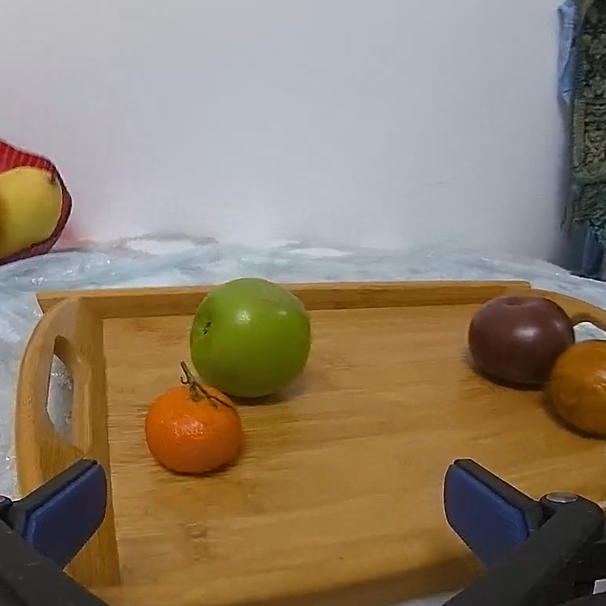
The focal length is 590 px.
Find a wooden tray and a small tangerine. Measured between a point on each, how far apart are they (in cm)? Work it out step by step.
Wooden tray: at (362, 521), depth: about 21.8 cm
Small tangerine: at (195, 433), depth: about 22.8 cm
Gap across the image: about 7.4 cm
Depth gap = 22.8 - 21.8 = 1.0 cm
Straight-line distance = sqrt(gap across the image^2 + depth gap^2) = sqrt(7.4^2 + 1.0^2) = 7.5 cm
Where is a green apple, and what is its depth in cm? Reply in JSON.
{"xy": [249, 338], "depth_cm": 26.9}
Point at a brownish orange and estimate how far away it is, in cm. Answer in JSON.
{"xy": [596, 385], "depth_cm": 26.5}
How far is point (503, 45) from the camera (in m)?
0.722
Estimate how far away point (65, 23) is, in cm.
59.4
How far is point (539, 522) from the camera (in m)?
0.096
